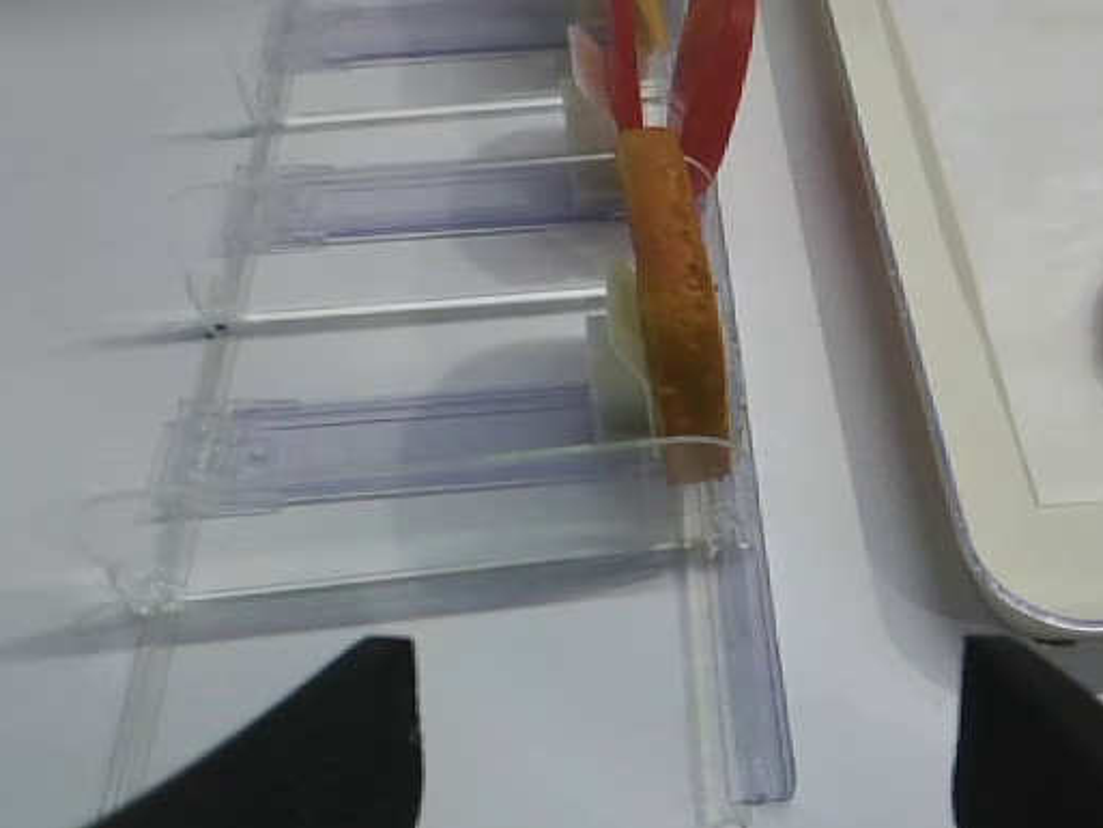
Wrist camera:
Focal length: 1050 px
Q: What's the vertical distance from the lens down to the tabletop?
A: 277 millimeters
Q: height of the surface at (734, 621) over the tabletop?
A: 0 millimeters
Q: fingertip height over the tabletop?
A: 161 millimeters
